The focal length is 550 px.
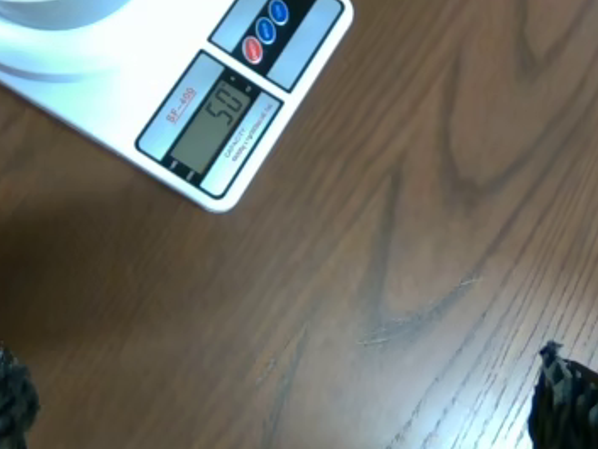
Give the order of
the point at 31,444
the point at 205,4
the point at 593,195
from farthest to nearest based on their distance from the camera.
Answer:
the point at 593,195 → the point at 205,4 → the point at 31,444

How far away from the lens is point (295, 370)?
0.296 m

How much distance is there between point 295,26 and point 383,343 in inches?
7.32

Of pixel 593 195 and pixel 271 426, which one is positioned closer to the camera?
pixel 271 426

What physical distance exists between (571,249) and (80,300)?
278mm

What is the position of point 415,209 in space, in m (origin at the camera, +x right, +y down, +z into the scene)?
(0.067, -0.009, 0.319)

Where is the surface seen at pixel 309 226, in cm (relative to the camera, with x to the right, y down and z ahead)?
(0.6, 0.1, 31.1)

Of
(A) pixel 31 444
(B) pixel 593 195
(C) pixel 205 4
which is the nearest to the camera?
(A) pixel 31 444

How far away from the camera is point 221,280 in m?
0.301

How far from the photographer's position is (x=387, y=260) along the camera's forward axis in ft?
1.024

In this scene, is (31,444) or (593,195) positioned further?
(593,195)

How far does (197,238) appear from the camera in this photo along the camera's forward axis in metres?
0.304

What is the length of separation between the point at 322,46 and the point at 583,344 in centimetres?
22.5

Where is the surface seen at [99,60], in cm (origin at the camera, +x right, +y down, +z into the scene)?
(-10.5, -8.6, 28.2)

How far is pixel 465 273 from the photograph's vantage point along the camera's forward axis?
31.5cm

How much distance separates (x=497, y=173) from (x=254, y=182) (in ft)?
0.472

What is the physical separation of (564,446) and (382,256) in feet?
0.715

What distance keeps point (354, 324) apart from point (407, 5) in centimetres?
20.1

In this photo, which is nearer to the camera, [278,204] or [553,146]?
[278,204]

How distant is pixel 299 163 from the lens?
0.317m

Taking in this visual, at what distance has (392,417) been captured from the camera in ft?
0.973

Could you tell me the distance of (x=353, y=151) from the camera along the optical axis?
32.2 centimetres

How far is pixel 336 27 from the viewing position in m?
0.320
